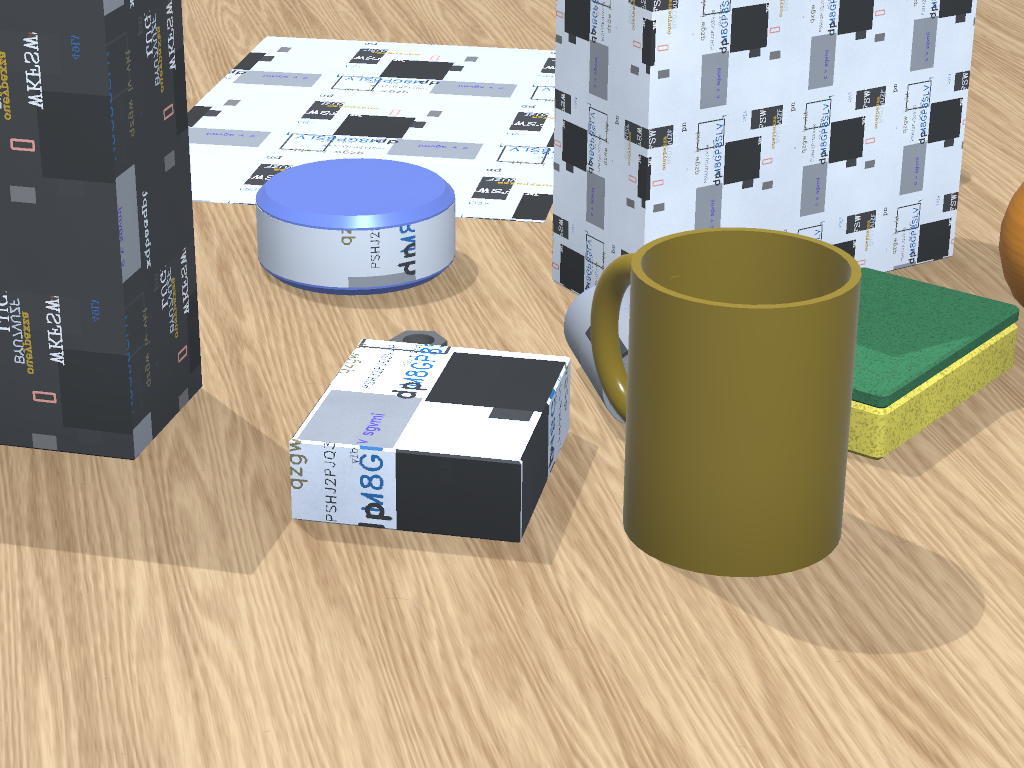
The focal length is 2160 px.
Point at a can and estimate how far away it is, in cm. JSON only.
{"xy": [355, 226], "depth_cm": 88.6}
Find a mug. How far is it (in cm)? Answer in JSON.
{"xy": [732, 395], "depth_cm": 65.8}
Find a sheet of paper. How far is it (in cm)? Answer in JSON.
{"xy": [386, 115], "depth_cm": 113.8}
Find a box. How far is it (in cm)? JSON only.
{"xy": [432, 440], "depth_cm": 70.4}
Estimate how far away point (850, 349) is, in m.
0.673
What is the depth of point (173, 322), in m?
0.778
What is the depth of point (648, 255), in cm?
69.2
